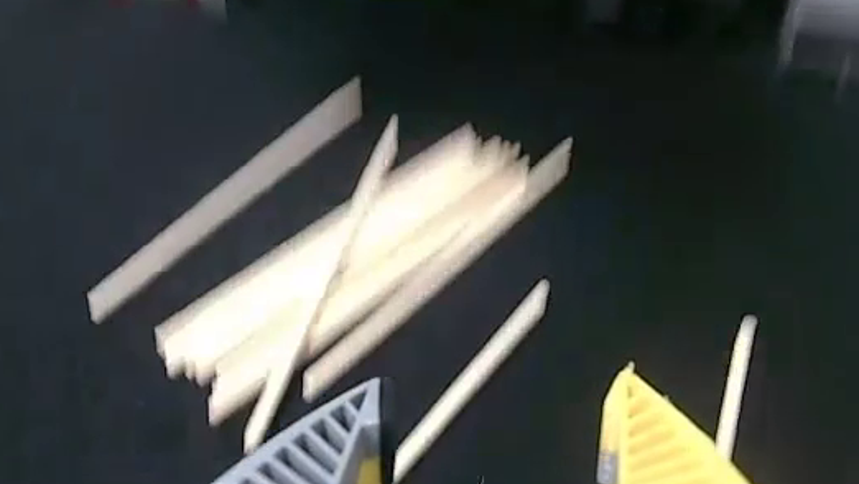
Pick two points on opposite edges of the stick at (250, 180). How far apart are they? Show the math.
True span ≈ 20.1 cm
Endpoints: (88, 309), (359, 95)
Span in pixels = √((359 − 88)² + (309 − 95)²) = 345 px
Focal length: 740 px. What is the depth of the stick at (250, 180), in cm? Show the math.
Depth = focal length × true span / span in pixels = 740 × 20.1 / 345 = 43.1 cm
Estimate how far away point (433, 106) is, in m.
0.454
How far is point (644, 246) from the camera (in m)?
0.372
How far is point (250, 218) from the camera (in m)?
0.396
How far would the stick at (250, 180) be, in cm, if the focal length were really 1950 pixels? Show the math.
Depth = focal length × true span / span in pixels = 1950 × 20.1 / 345 = 113.6 cm
